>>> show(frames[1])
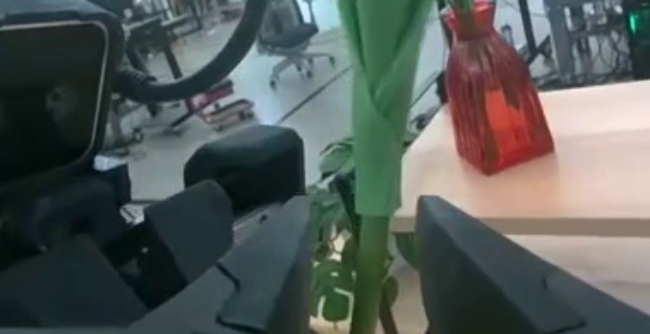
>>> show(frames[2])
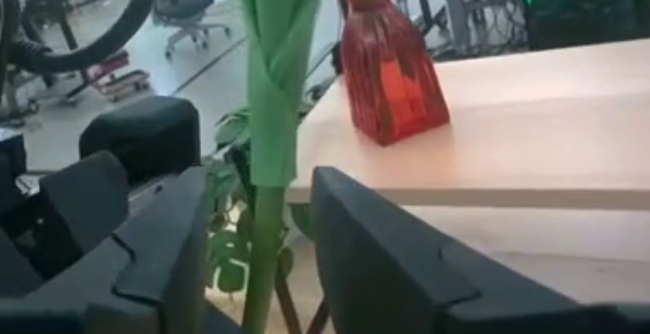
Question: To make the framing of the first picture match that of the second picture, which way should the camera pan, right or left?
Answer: Right.

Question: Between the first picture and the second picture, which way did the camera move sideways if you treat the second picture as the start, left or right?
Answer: Left.

